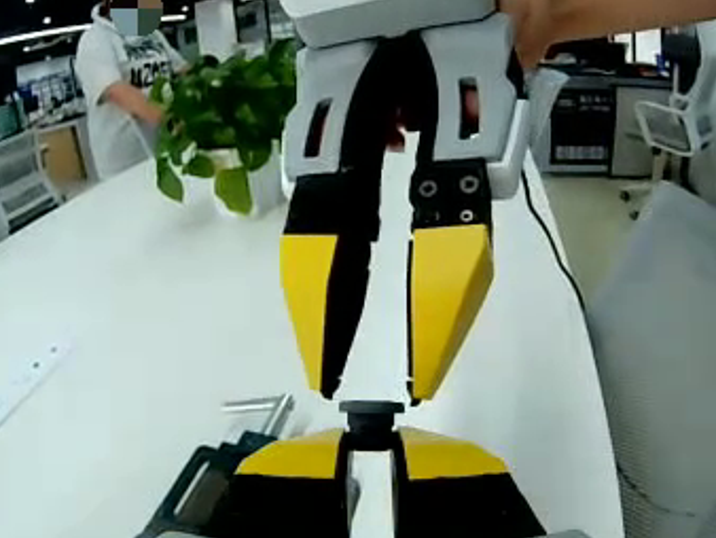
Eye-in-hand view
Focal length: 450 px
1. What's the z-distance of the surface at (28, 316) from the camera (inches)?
Around 21.6 in.
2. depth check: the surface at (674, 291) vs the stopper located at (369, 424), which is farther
It's the surface at (674, 291).
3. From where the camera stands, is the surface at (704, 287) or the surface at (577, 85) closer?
The surface at (704, 287) is the nearer one.
